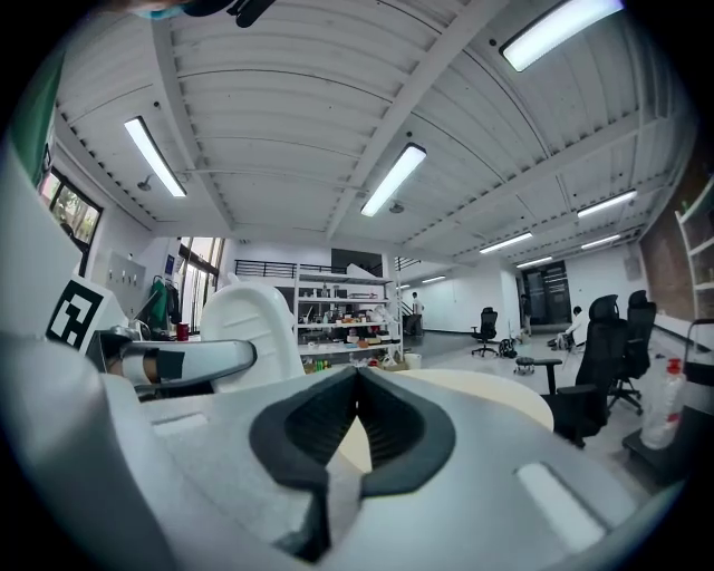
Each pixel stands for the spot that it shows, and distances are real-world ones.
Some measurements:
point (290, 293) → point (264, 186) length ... 583 centimeters
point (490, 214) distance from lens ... 252 centimeters
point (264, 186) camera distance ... 194 centimeters
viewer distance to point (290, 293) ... 719 centimeters
